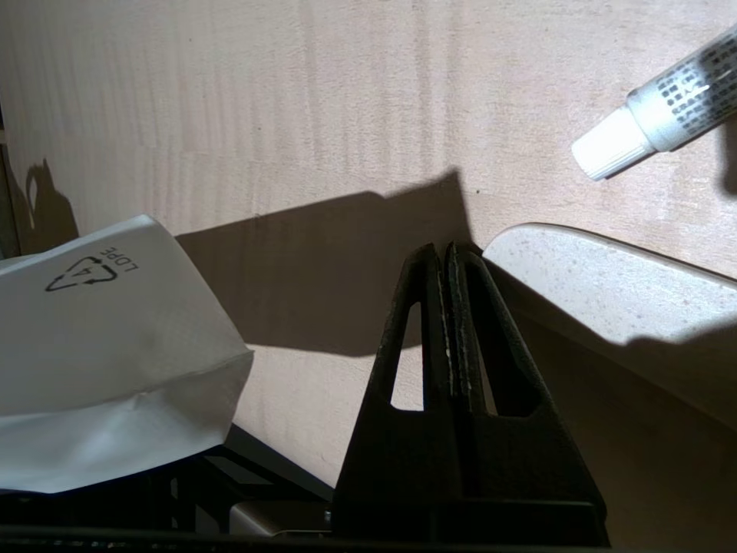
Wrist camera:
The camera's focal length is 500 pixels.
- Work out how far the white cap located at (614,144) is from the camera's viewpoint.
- 85 mm
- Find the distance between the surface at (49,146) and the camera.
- 290 mm
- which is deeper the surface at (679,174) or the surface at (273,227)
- the surface at (273,227)
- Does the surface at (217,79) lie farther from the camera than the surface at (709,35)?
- yep
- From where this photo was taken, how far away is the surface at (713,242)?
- 86 mm
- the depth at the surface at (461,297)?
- 105 mm
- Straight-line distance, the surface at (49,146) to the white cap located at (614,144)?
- 308 mm
